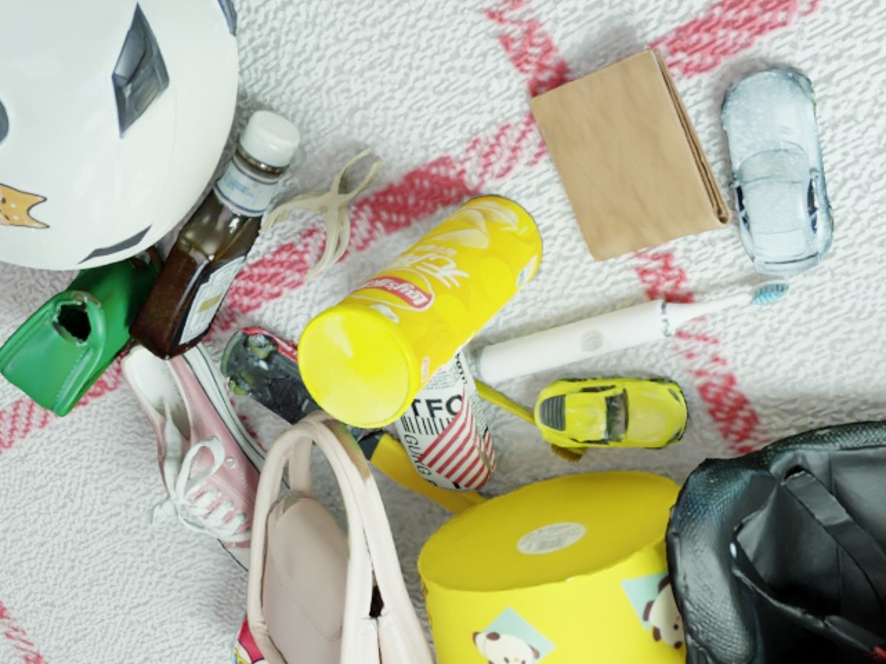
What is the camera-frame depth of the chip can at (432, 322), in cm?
76.9
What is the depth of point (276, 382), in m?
0.923
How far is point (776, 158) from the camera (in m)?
0.728
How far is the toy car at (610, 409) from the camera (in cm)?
85.5
